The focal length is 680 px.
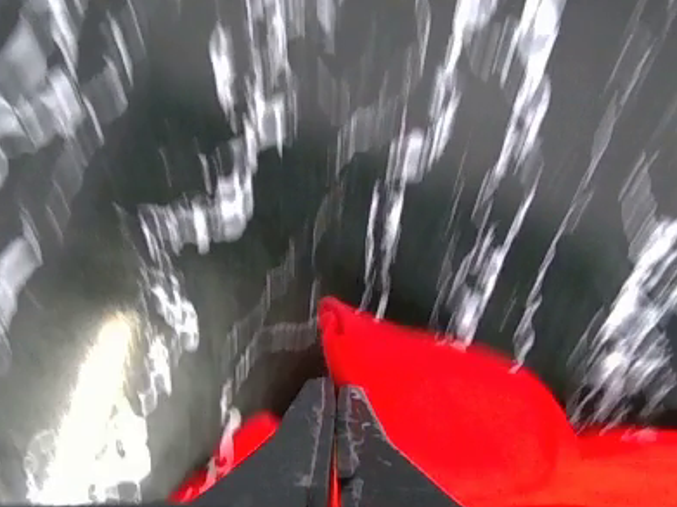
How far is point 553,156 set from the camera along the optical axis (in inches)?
15.76

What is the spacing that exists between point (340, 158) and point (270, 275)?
0.077 meters

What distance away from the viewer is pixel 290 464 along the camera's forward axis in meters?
0.099

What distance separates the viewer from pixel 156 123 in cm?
37.6

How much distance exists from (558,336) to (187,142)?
0.240 m

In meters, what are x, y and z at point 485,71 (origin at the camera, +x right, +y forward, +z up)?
(0.085, 0.398, 0.104)

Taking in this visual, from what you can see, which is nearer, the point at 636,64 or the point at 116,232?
the point at 116,232

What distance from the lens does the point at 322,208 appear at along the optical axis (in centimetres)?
38.4

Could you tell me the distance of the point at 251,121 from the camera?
0.382 metres

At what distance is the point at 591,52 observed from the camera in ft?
1.330

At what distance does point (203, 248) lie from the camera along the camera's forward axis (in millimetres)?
376

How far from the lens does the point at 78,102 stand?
0.372 meters

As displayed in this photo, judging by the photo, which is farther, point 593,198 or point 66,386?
point 593,198

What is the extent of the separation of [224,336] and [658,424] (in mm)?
268

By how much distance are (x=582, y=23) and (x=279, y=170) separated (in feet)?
0.650

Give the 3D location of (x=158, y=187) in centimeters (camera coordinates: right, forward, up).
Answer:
(-9.8, 37.5, 3.5)

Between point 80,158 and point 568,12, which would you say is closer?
point 80,158
